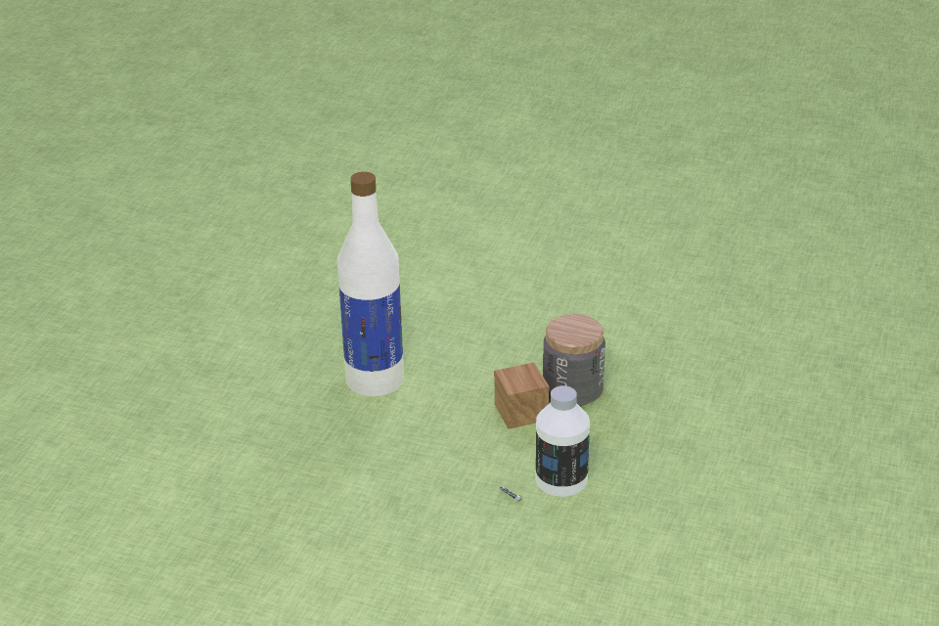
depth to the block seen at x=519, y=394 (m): 2.01
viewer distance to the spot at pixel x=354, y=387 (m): 2.10
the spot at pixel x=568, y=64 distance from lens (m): 2.88
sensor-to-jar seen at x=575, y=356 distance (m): 2.03
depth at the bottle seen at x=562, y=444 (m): 1.89
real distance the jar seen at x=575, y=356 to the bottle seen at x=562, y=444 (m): 0.17
